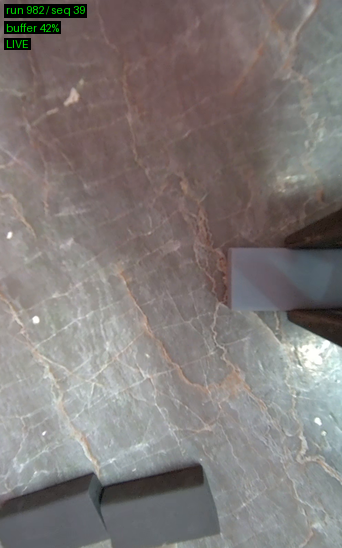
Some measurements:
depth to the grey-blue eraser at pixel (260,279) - 9.0 cm
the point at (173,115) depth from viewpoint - 9.6 cm
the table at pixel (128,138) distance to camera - 9.7 cm
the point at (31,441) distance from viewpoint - 10.7 cm
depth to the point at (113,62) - 9.6 cm
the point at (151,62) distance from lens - 9.5 cm
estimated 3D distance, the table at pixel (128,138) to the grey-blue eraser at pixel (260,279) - 7.6 cm
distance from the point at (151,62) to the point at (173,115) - 2.2 cm
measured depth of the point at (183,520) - 9.7 cm
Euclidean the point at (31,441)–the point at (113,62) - 16.9 cm
